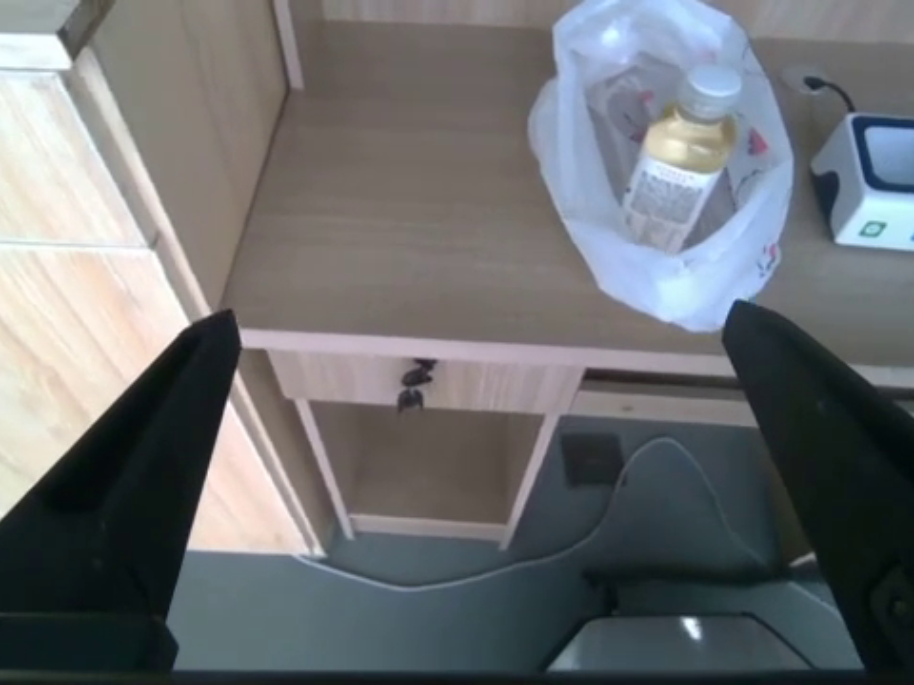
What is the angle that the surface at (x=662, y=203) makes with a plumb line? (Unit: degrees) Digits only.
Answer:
1
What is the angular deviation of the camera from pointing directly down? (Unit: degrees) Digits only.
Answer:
34
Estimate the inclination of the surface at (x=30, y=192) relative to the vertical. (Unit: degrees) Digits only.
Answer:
1
